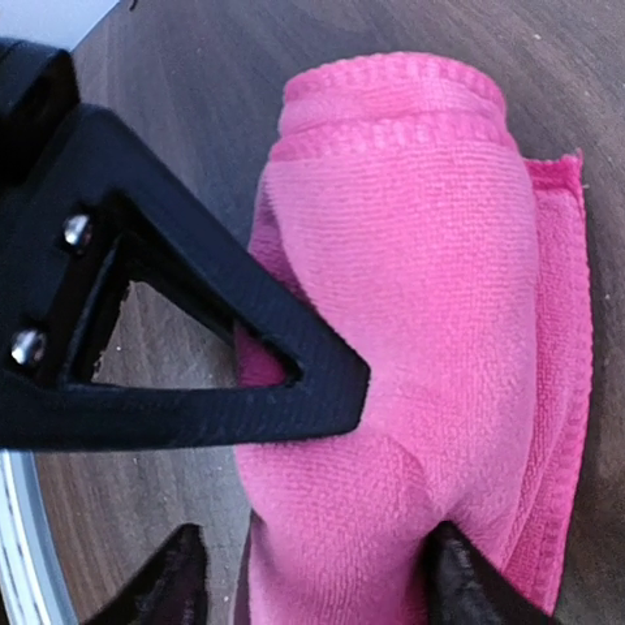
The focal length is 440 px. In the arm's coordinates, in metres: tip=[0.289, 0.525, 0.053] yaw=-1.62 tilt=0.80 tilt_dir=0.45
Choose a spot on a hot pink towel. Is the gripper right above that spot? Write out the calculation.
Hot pink towel: pixel (435, 244)
Spot straight below the gripper: (316, 546)
Offset right in the picture ≈ 0.035 m
Offset up in the picture ≈ 0.056 m
Picture right, in the arm's axes = (cos(yaw), sin(yaw)) = (cos(-1.62), sin(-1.62)) = (-0.049, -0.999)
Picture up, in the arm's axes = (-sin(yaw), cos(yaw)) = (0.999, -0.049)
Move = offset right * picture right + offset up * picture up = 0.035 * (-0.049, -0.999) + 0.056 * (0.999, -0.049) = (0.054, -0.038) m
New position = tip + move = (0.289, 0.525) + (0.054, -0.038) = (0.343, 0.487) m
Distance to move = sqrt(0.054^2 + (-0.038)^2) = 0.066 m
Lined up (within 0.02 m)? 0.066 >= 0.02, so no
